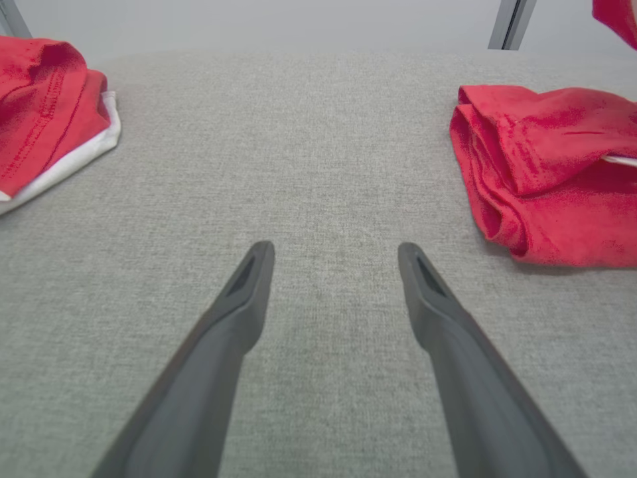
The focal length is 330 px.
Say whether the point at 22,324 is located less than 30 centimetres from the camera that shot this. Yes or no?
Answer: Yes.
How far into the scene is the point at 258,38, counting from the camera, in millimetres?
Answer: 666
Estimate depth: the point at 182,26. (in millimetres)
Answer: 667
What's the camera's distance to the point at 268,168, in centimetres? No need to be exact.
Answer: 20
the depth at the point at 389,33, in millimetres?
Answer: 627
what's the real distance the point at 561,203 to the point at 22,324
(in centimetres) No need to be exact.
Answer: 25
